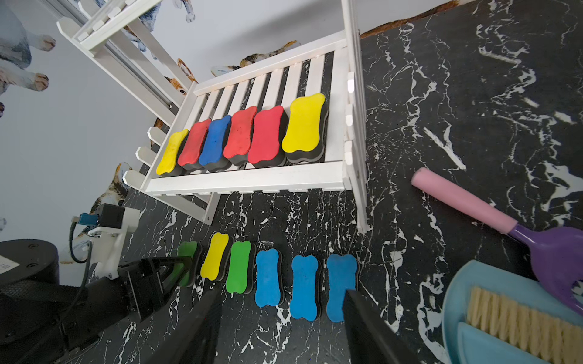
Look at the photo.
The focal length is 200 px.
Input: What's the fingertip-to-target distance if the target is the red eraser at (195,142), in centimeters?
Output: 24.3 centimeters
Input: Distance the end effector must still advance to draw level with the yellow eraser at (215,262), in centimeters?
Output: 18.9 centimeters
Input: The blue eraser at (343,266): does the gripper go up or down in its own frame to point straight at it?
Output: down
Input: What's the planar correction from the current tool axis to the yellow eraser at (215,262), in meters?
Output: 0.118 meters to the left, 0.173 meters down
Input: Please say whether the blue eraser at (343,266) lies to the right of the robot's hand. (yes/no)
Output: yes
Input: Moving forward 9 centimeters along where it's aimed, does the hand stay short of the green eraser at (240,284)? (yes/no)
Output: yes
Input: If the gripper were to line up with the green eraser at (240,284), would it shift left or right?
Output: left
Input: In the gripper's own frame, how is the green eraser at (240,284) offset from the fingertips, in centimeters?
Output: 7.0 centimeters to the left, 17.3 centimeters down, 14.8 centimeters forward
